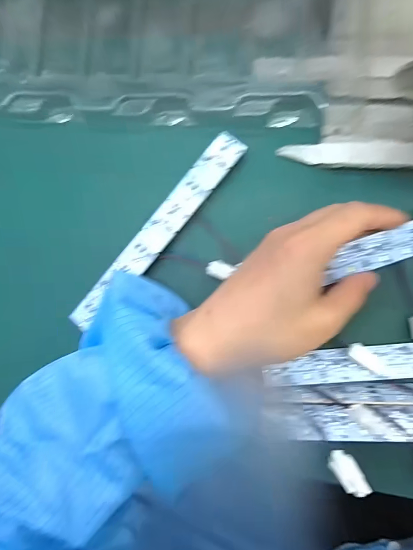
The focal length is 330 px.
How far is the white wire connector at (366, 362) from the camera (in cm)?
23.5
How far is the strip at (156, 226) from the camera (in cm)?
25.9
